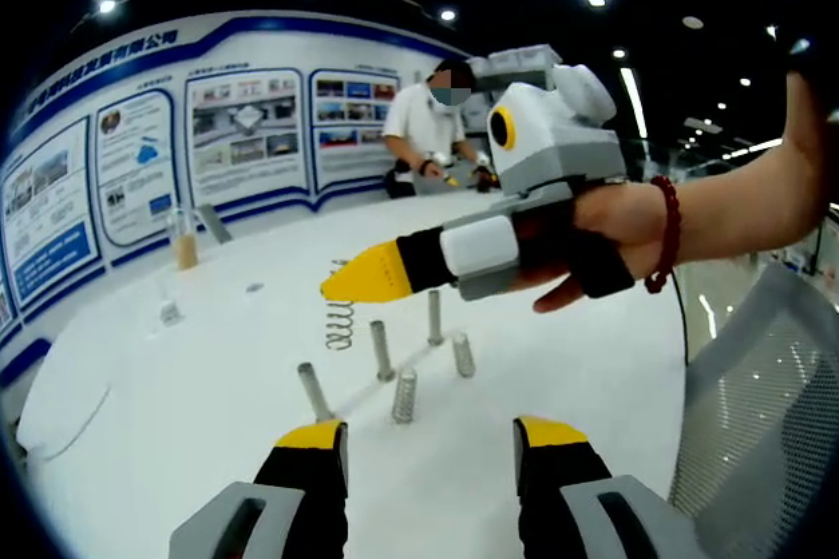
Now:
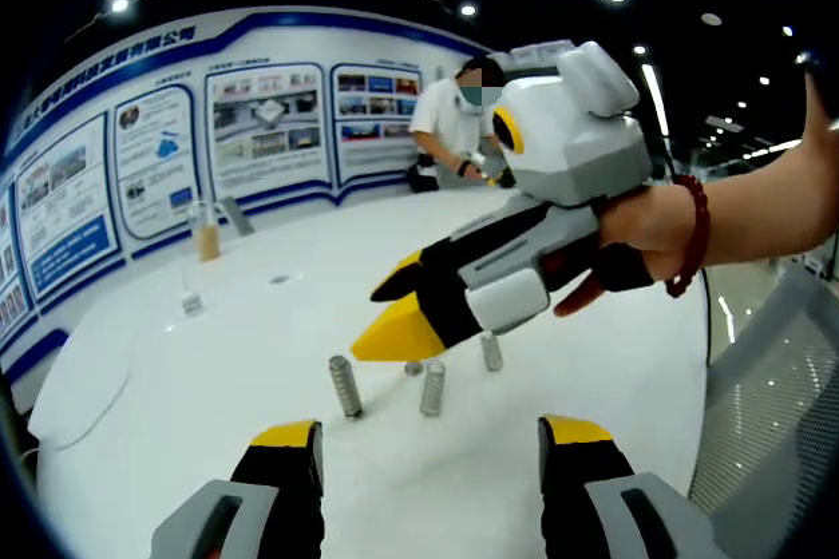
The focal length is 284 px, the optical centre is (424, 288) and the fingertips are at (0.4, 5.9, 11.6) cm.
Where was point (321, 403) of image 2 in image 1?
[294, 411]
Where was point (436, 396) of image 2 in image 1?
[408, 402]
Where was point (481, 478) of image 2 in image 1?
[455, 482]
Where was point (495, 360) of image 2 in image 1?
[467, 366]
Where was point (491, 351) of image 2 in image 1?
[463, 357]
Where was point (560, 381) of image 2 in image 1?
[534, 385]
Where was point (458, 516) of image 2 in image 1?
[434, 521]
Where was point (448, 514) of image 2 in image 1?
[424, 518]
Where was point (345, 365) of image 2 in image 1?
[312, 373]
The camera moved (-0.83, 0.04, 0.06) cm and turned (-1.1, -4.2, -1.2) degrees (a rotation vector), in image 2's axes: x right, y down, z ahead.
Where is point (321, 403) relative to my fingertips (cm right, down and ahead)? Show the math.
Same point in image 1: (294, 411)
Lens distortion: too large to triangulate
Depth by eye ≈ 21.7 cm
Right of the camera ≈ -8.8 cm
Down from the camera ≈ 9.7 cm
From the fingertips = (right, down, depth) − fingertips = (-8.8, 9.7, 21.7) − (0.4, 5.9, 11.6) = (-9.2, 3.8, 10.1) cm
Would closing now pinch that exact spot? no
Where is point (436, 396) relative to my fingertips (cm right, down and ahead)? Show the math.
Same point in image 1: (408, 402)
Lens distortion: small
With the camera's turn undone = (408, 402) rotated by (1.1, 4.2, 1.2) degrees = (427, 395)
Parallax in x = 427 − 436 = -9 px, too small to triangulate
Depth by eye ≈ 21.6 cm
Right of the camera ≈ 0.9 cm
Down from the camera ≈ 8.6 cm
From the fingertips = (right, down, depth) − fingertips = (0.9, 8.6, 21.6) − (0.4, 5.9, 11.6) = (0.5, 2.7, 10.0) cm
Would closing now pinch that exact spot? no
